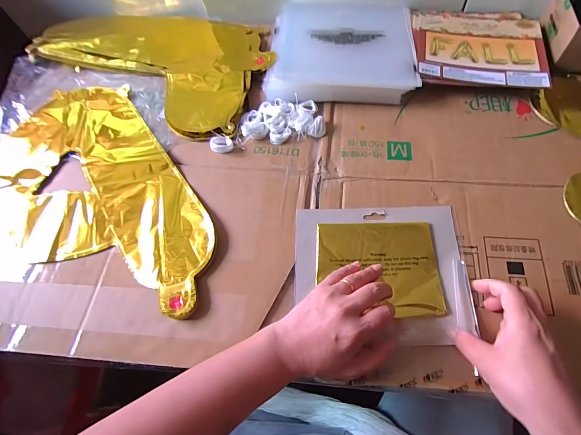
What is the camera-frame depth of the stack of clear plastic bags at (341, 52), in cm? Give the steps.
Edges: (263, 78), (421, 82)
True size across the view ≈ 25.5 cm
Apparent size = √((421 - 263)² + (82 - 78)²) = 158 px
Focal length ≈ 320 px
Depth = focal length × true size / apparent size = 320 × 25.5 / 158 = 51.6 cm
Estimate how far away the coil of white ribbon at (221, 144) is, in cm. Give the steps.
Edges: (208, 144), (234, 144)
True size across the view ≈ 3.5 cm
Apparent size = 234 - 208 = 26 px
Depth = focal length × true size / apparent size = 320 × 3.5 / 26 = 43.1 cm
